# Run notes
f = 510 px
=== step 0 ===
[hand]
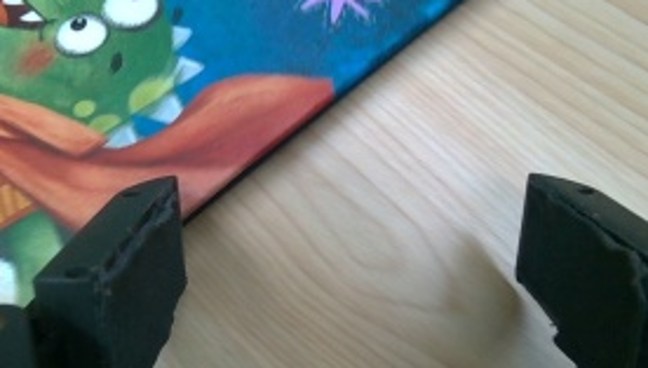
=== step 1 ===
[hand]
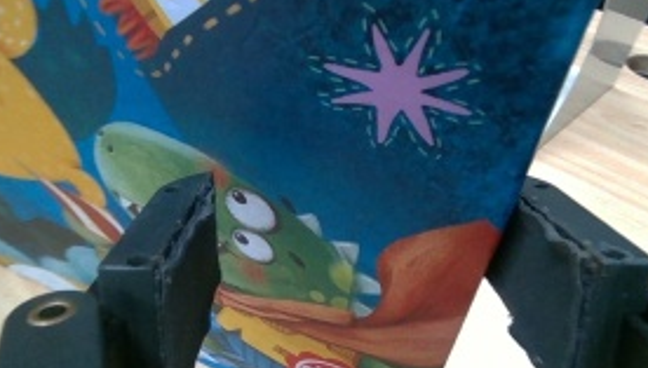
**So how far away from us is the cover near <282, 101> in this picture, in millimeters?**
81 mm.

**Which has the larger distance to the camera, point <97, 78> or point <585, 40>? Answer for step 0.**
Point <585, 40>.

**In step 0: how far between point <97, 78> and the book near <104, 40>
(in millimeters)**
11 mm.

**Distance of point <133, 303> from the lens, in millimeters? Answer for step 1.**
69 mm.

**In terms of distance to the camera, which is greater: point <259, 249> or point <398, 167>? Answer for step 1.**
Point <259, 249>.

